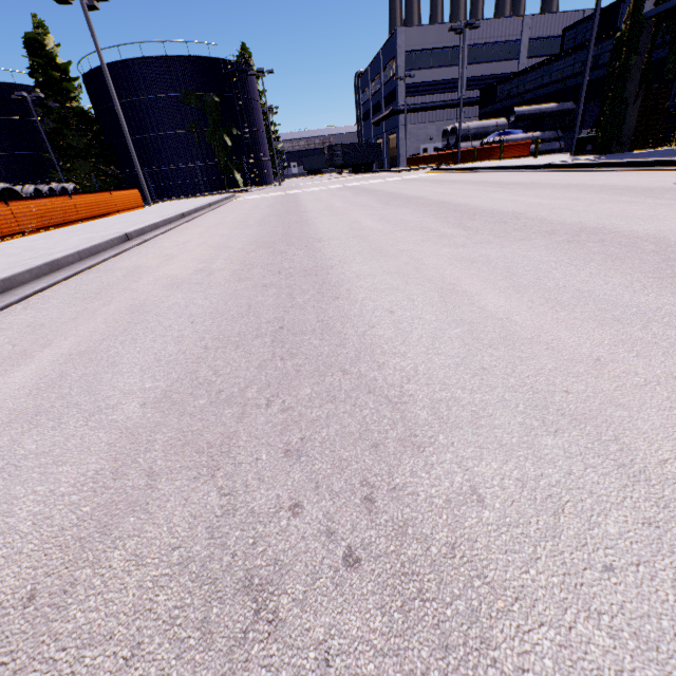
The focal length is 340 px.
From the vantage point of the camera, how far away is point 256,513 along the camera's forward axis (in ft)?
4.17

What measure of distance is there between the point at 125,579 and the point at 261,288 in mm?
3045

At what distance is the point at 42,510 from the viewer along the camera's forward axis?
1.39 m

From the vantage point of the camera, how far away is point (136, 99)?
109 feet

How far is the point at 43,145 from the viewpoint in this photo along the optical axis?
36.9m

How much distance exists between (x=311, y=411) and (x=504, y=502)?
37.6 inches

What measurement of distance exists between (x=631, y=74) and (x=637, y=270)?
19128 millimetres

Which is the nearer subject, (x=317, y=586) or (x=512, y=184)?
(x=317, y=586)

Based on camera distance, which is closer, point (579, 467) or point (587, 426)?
point (579, 467)

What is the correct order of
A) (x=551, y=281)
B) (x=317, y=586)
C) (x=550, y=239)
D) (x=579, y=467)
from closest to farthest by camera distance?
(x=317, y=586) → (x=579, y=467) → (x=551, y=281) → (x=550, y=239)

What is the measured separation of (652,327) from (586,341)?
0.47 meters

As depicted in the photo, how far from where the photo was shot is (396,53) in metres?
41.5

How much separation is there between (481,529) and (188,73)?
1739 inches

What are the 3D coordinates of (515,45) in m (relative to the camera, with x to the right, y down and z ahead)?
(22.58, -37.05, 42.88)

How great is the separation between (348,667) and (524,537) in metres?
0.65

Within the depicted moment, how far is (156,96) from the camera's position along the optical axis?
33.0 m

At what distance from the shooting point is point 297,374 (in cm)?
212

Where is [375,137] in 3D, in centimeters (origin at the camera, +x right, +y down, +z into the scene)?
(639, -3412, 5762)

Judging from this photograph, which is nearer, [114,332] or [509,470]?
[509,470]

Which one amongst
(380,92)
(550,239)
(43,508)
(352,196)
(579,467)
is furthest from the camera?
(380,92)

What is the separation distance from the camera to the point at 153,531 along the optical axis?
1252 mm

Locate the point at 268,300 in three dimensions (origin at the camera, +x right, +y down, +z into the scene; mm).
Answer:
(-705, -382, 3445)

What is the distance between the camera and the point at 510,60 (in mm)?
43375
